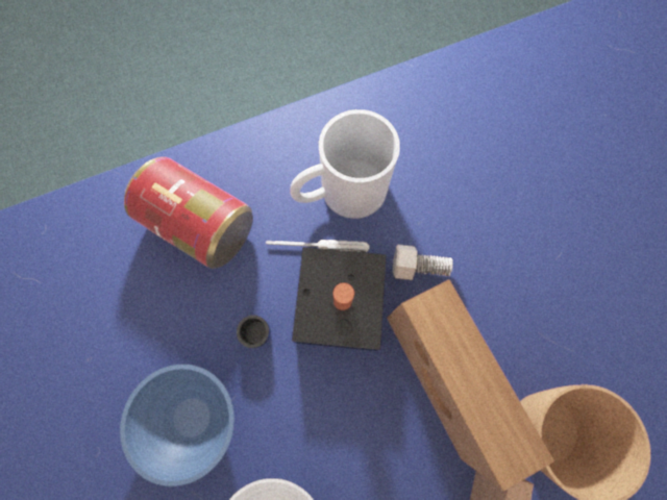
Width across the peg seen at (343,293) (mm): 17
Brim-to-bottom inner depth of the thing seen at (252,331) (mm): 24
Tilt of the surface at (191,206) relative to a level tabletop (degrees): 1
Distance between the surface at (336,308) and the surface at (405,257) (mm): 90
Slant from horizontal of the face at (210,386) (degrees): 56
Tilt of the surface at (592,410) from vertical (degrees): 9
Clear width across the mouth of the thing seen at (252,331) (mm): 26
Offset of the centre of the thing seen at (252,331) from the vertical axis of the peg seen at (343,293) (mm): 93
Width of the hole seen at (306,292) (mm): 8
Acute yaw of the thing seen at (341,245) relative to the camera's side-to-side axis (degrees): 3
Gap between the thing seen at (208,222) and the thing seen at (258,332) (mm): 59
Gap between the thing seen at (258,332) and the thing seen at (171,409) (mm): 38
